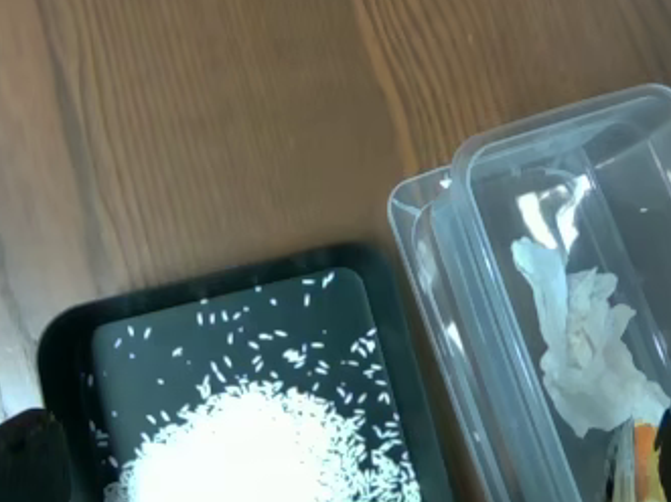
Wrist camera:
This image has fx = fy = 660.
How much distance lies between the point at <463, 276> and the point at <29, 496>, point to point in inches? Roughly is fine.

13 inches

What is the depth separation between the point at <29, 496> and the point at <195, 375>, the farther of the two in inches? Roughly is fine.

12 inches

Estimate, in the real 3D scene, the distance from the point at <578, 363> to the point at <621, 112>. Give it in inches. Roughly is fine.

6 inches

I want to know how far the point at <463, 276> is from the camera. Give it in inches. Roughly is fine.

15 inches

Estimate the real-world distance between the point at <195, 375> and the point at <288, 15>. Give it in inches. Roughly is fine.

9 inches

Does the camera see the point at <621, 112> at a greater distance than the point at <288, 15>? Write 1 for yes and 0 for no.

0

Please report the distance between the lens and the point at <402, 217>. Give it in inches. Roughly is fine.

16 inches

